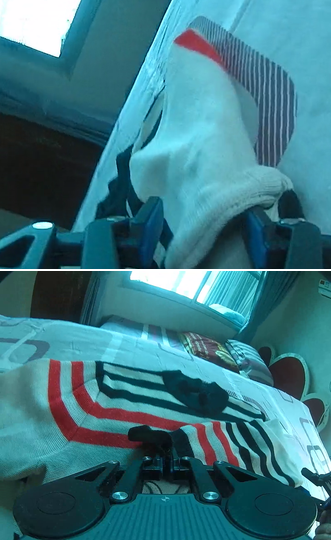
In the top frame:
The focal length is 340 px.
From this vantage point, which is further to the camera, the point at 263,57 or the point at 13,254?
the point at 263,57

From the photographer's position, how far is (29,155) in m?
2.203

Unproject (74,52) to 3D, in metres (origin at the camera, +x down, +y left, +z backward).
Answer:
(-0.482, 0.553, -1.935)

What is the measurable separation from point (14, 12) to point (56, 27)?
0.292 meters

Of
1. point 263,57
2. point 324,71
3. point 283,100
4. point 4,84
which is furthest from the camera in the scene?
point 4,84

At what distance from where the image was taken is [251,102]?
0.202 metres

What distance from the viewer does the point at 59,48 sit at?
2.004 metres

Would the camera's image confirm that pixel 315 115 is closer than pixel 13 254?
No

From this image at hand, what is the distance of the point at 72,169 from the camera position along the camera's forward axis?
2.295 m

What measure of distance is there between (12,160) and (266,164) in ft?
7.675

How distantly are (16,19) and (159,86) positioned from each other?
1.851m

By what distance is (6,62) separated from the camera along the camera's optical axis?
73.85 inches

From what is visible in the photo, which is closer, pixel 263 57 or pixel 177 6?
pixel 263 57

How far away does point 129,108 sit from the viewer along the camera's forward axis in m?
0.530

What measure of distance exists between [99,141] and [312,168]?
195.8 cm

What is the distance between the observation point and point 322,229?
0.402 ft

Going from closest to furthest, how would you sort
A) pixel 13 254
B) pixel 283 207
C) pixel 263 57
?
pixel 13 254, pixel 283 207, pixel 263 57

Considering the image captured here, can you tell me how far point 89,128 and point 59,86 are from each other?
322 millimetres

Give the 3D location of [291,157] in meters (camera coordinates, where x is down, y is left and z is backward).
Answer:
(0.011, -0.060, -0.155)

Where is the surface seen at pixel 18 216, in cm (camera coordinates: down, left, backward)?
(64.4, 117.6, -244.8)

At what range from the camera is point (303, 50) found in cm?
16.6

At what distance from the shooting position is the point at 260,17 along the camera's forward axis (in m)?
0.221

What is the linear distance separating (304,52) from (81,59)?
191.1 cm
